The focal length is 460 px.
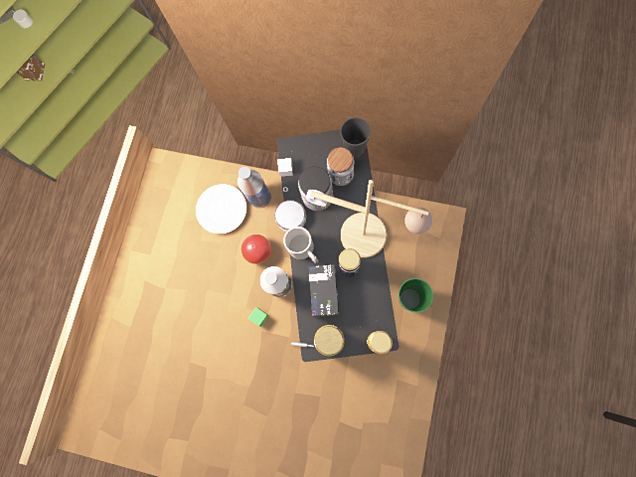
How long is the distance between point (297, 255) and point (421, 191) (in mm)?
1050

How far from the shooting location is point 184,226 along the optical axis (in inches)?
51.37

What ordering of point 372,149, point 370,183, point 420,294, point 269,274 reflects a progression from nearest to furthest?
point 370,183 < point 269,274 < point 420,294 < point 372,149

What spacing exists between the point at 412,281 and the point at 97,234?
0.813 meters

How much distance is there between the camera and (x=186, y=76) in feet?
7.498

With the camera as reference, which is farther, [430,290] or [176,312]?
[176,312]

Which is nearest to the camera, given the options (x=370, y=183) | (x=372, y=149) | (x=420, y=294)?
(x=370, y=183)

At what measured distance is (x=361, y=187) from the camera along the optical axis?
129.4 cm

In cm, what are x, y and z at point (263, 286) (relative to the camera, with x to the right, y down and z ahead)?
(-13.4, 11.9, 114.2)

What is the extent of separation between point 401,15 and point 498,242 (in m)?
1.214

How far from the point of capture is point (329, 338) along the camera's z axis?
1.092 metres

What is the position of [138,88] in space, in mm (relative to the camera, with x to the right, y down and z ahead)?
(-886, -739, 2288)

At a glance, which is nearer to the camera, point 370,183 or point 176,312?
point 370,183

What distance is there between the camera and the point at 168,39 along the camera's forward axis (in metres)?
2.337

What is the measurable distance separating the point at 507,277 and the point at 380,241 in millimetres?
988

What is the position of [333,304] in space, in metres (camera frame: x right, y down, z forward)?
(0.039, 0.165, 1.158)

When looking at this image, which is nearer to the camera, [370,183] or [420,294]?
[370,183]

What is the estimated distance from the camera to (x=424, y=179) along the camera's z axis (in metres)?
2.086

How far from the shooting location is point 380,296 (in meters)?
1.226

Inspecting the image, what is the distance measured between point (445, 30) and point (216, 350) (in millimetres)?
991

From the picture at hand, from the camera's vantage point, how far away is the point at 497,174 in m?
2.077

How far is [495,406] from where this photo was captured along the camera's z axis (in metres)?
1.873

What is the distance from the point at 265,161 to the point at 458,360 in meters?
1.220
